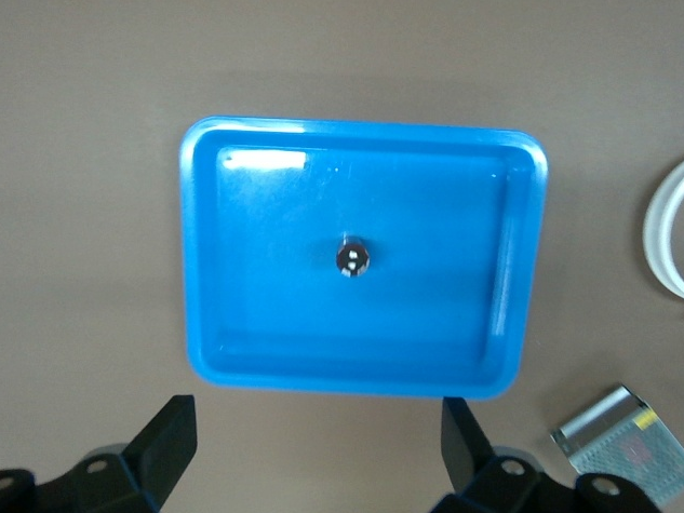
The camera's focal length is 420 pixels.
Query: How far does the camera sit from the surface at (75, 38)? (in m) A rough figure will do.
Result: The surface at (75, 38) sits about 0.38 metres away.
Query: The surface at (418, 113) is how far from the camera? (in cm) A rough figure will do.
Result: Approximately 39 centimetres.
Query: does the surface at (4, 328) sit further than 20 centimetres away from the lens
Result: Yes.
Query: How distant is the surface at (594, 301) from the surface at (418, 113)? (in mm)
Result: 268 millimetres or so.
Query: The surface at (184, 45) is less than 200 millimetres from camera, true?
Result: No.
